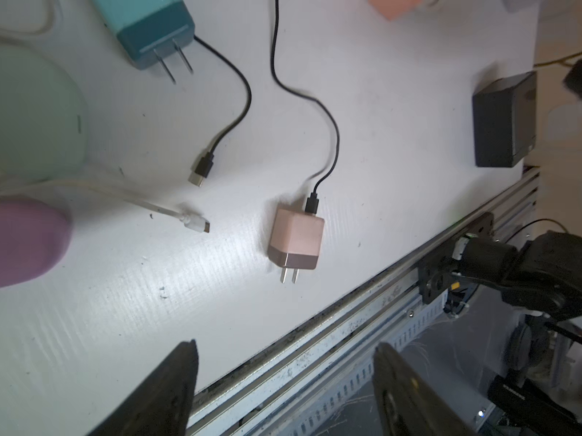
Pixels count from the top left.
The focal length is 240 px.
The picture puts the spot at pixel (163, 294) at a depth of 7 inches.
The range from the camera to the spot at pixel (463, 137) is 14 inches.
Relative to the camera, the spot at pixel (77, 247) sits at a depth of 6 inches.
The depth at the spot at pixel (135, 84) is 6 inches.
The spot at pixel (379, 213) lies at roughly 11 inches from the camera.
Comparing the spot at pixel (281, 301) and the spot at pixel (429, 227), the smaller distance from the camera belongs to the spot at pixel (281, 301).
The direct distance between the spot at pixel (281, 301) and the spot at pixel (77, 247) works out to 6 inches.
